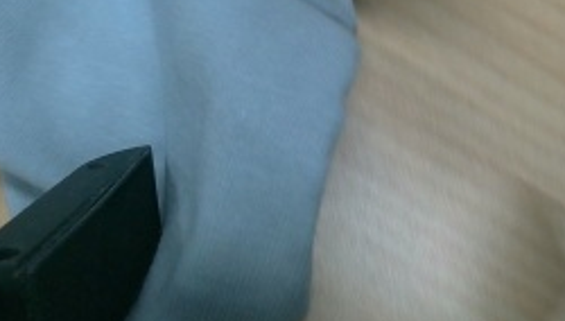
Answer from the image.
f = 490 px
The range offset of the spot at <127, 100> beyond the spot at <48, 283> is 3.4 centimetres.
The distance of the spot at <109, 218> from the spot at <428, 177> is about 6.8 centimetres.
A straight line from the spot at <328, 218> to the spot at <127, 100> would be 4.8 centimetres long.
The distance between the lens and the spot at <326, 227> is 10.8 centimetres.
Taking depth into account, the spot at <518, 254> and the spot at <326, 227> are 4.3 centimetres apart.
